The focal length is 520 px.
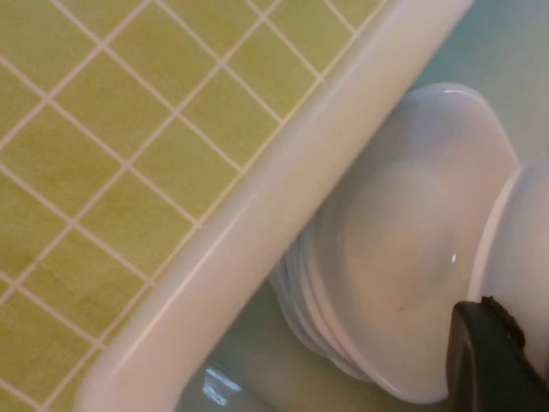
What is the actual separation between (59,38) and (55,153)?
0.057 m

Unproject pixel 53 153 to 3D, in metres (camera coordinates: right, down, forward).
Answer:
(-0.107, -0.026, 0.261)

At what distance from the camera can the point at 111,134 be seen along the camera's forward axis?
10.63 inches

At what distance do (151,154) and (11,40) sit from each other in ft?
0.269

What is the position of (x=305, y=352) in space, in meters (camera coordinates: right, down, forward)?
(0.018, 0.086, 0.301)

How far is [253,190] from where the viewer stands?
0.145 metres

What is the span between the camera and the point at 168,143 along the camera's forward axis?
0.279 meters

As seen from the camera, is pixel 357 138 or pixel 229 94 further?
pixel 229 94

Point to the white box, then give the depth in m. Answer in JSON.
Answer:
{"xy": [238, 240], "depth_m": 0.141}

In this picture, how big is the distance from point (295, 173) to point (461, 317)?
6.2cm

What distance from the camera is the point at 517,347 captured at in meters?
0.094

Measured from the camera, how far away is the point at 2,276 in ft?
0.819

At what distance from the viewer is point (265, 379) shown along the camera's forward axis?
293mm

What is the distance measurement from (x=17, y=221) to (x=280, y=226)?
164 mm

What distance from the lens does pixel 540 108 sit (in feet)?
1.218

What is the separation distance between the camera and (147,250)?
10.75 inches

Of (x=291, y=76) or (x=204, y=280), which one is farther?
(x=291, y=76)
